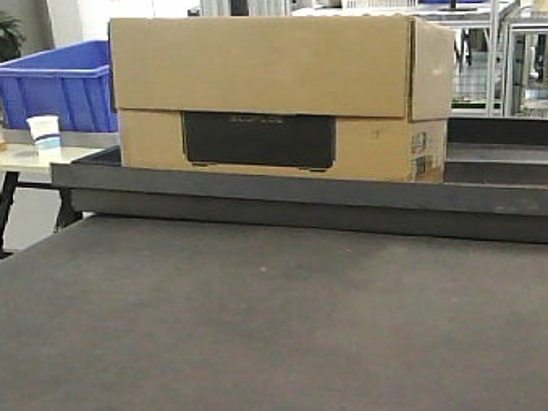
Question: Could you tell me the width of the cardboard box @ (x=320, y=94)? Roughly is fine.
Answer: Around 0.2 meters.

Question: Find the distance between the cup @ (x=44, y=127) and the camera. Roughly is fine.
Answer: Around 1.8 meters.

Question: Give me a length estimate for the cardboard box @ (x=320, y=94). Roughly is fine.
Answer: Around 0.5 meters.

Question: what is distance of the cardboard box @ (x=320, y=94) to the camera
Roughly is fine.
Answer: Around 1.1 meters.

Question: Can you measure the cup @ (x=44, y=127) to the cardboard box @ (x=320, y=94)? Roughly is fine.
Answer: Around 1.0 meters.

